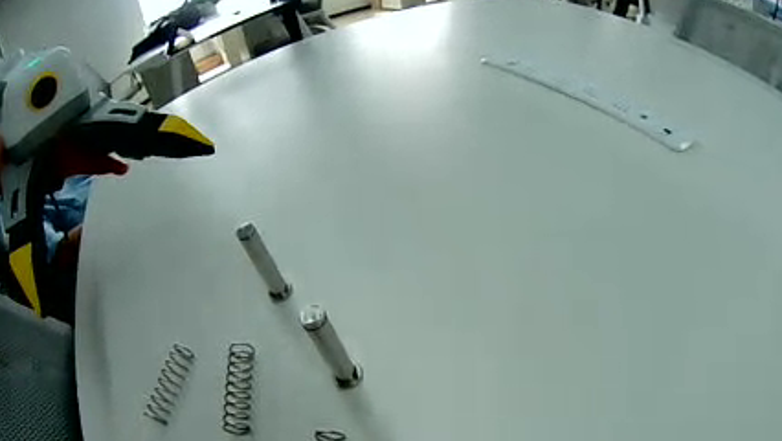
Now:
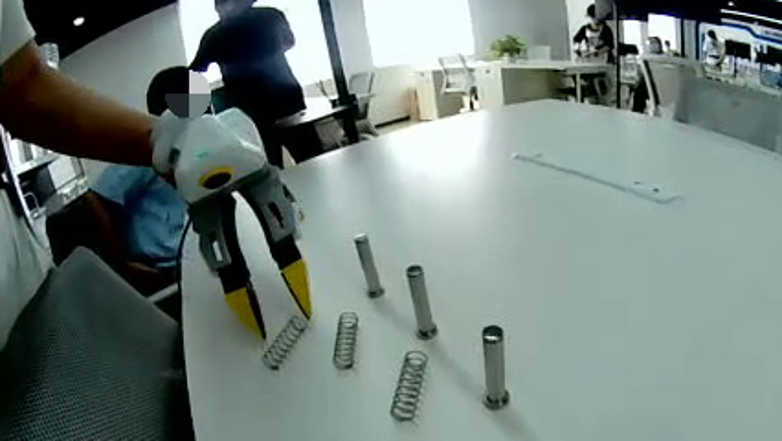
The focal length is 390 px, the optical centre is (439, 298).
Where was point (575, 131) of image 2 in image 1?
[556, 36]
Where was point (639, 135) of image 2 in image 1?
[636, 48]
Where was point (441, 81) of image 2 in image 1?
out of view
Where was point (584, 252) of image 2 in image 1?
[576, 224]
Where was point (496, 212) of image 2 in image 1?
[455, 145]
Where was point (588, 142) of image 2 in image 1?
[576, 50]
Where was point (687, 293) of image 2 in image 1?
[710, 307]
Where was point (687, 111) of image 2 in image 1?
[690, 30]
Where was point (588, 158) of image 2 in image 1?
[577, 72]
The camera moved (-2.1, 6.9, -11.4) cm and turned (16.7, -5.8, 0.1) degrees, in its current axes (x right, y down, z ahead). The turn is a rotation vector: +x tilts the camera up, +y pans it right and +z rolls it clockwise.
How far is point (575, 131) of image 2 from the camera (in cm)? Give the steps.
Same point in image 1: (556, 36)
Lens distortion: too large to triangulate
Depth ~ 78.1 cm
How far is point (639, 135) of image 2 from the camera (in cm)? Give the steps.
Same point in image 1: (636, 48)
Lens distortion: too large to triangulate
Depth ~ 74.1 cm
